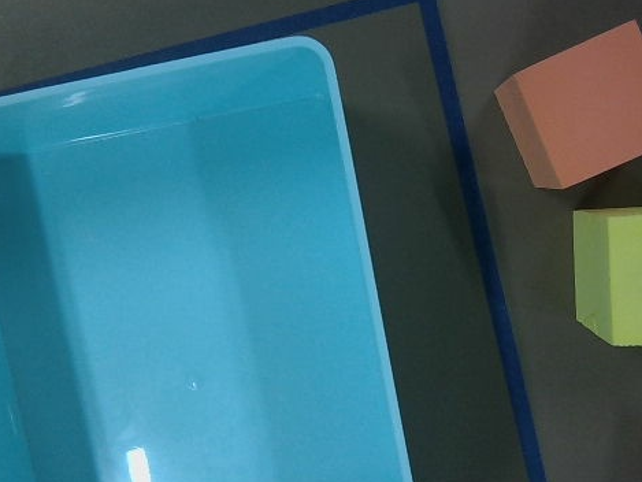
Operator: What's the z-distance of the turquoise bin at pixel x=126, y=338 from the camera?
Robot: 15.1 inches
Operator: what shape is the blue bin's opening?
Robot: rectangular with rounded corners
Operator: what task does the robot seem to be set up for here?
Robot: It looks like a pick-and-place setup for putting blocks into a bin.
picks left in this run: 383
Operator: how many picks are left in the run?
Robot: There are 383 picks left in this run.
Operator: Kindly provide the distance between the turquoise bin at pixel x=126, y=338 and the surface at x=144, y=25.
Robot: 7.2 inches
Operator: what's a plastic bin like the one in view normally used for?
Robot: It's normally used for holding or storing items.
